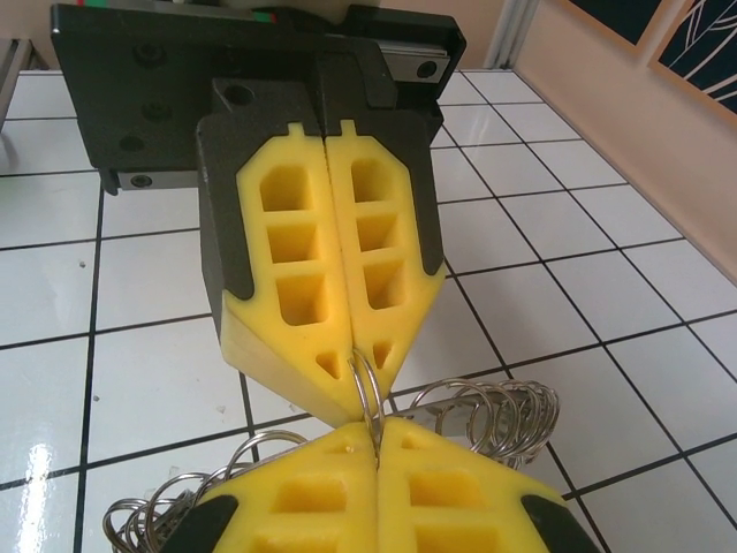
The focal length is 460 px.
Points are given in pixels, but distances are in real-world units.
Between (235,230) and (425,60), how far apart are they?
0.272 ft

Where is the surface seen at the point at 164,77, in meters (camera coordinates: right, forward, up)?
(-0.046, 0.101, 0.046)

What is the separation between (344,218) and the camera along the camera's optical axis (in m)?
0.101

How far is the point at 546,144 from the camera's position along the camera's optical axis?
1.992 feet

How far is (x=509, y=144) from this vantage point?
594 mm

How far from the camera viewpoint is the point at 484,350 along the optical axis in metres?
0.371

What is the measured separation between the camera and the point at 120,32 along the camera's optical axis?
0.091 metres

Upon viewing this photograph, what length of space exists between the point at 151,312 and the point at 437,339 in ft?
0.741

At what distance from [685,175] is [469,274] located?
0.332 meters

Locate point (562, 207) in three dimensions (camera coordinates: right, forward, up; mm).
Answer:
(222, 517, 84)

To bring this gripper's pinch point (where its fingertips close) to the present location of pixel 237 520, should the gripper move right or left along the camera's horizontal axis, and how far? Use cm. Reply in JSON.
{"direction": "left", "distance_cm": 1.9}

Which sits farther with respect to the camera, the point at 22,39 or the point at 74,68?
the point at 22,39

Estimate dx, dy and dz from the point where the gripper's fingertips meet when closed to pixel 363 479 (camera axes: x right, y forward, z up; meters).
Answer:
(-0.003, -0.025, 0.005)

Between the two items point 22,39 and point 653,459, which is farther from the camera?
point 22,39

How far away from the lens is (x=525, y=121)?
2.103ft

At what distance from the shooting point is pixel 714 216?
0.515 meters

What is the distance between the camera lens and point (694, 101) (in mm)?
521

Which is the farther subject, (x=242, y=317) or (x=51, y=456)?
(x=51, y=456)

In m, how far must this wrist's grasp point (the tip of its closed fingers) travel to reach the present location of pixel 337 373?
0.017

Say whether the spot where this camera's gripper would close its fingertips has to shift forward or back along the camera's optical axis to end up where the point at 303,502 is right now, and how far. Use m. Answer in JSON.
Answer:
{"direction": "back", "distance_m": 0.021}

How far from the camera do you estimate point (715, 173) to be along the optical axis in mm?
509

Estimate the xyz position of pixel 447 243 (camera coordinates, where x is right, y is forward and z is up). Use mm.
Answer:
(78, 450, 37)

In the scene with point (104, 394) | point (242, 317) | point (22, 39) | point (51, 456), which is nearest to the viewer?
point (242, 317)

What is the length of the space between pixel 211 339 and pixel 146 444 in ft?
0.277

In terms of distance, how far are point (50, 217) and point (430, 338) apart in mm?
348

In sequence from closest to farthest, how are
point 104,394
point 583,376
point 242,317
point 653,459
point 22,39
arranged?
point 242,317, point 104,394, point 653,459, point 583,376, point 22,39

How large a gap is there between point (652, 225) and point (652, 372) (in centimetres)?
21.7
